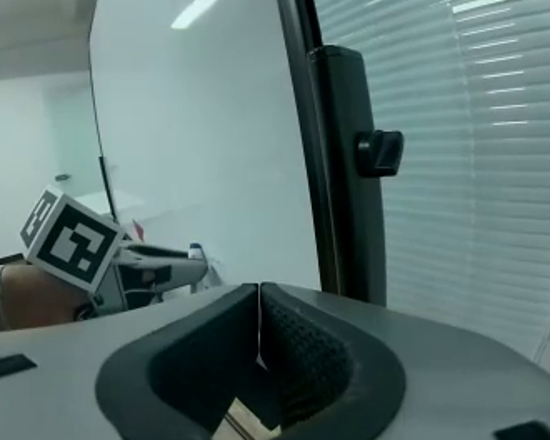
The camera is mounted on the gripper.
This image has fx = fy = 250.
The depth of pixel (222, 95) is 19.9 centimeters.
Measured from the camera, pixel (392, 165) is 11.4 centimeters away.
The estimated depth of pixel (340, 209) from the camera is 13.2 centimeters.
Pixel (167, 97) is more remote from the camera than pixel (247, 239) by 5.0 centimeters.
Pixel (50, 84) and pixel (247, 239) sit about 388.1 centimeters from each other.
